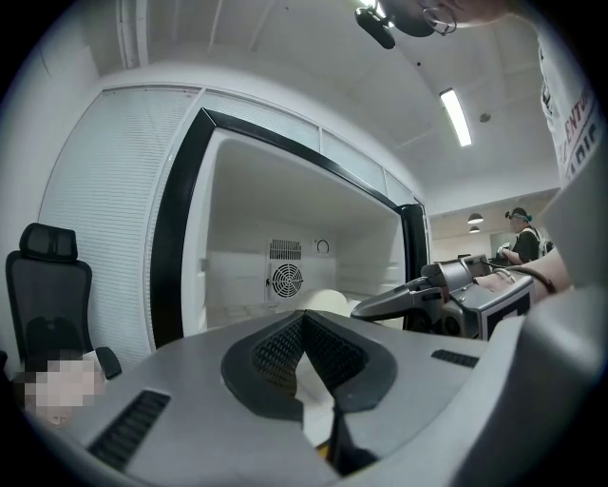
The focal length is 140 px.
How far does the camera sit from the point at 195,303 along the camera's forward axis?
0.078 metres

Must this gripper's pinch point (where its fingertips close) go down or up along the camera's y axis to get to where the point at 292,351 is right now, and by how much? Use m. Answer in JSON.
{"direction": "down", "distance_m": 0.024}

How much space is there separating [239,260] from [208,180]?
0.700ft

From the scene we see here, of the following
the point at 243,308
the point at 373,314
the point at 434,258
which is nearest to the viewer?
the point at 373,314

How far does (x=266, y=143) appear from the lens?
0.376 feet

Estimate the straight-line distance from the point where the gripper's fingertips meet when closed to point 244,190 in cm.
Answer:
15.4

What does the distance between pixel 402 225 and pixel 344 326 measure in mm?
303

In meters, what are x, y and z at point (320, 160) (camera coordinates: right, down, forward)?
(0.019, -0.094, 0.152)

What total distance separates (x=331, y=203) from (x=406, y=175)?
299.1 cm

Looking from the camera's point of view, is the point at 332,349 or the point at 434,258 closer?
the point at 332,349

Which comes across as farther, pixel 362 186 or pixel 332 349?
pixel 362 186

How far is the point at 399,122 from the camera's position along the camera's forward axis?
5.620 feet

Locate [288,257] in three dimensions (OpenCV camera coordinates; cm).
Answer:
(-3.8, 3.8, 34.1)

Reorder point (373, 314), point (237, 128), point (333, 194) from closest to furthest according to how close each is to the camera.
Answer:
1. point (237, 128)
2. point (373, 314)
3. point (333, 194)

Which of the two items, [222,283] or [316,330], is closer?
[316,330]

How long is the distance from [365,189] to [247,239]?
0.242 meters

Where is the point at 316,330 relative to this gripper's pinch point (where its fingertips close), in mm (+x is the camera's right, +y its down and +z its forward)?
(1, 7, -23)

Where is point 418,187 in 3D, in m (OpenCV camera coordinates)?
(2.538, -1.190, 2.580)

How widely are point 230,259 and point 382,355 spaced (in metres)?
0.284

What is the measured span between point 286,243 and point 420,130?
3.186 metres

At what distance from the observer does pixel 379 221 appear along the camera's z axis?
304 mm

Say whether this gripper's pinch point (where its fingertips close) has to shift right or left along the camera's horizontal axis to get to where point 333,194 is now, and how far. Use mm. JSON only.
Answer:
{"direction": "right", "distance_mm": 35}

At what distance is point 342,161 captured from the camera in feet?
4.167

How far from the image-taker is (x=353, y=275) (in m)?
0.372

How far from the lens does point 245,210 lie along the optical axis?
0.237 metres

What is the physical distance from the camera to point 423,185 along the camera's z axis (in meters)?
2.771

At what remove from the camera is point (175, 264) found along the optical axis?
0.070m
